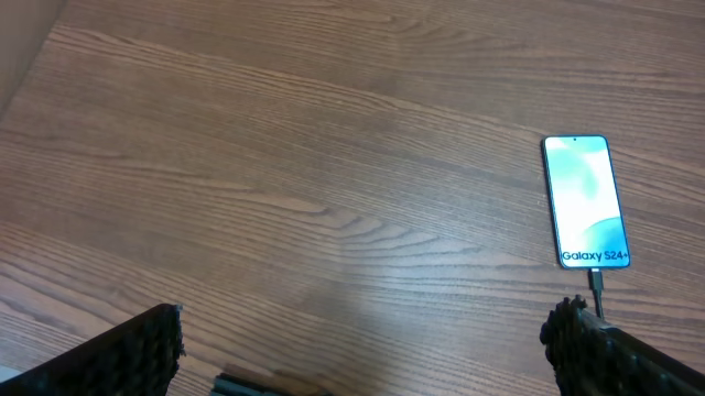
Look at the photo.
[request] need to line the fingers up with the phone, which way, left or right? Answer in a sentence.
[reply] The side of the gripper that the phone is on is the right.
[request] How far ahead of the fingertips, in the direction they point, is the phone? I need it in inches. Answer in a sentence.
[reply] The forward offset of the phone from the gripper's fingertips along the gripper's axis is 11.0 inches.
